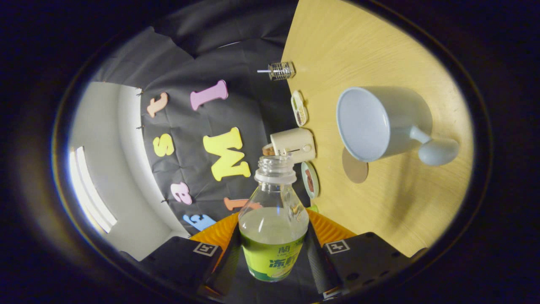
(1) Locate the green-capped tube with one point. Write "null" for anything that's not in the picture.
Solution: null
(2) How far away does pixel (266, 236) sit from the point where this was shot, in m? Just the number.
Solution: 0.087
(3) Pixel (316, 148) from pixel (282, 73), distance, in m? Just the number.
Solution: 0.408
